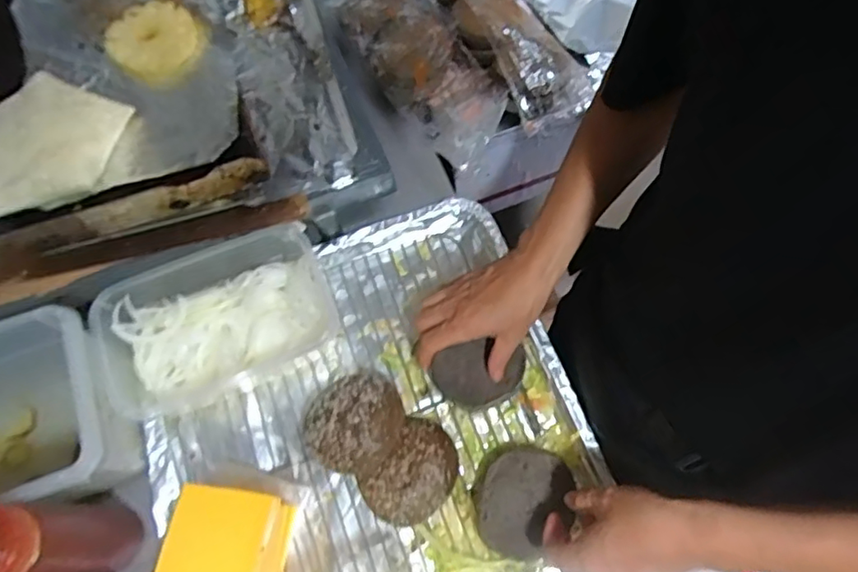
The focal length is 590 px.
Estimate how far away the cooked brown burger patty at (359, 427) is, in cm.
54.0
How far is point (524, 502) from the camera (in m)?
0.527
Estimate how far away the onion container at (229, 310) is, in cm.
58.3
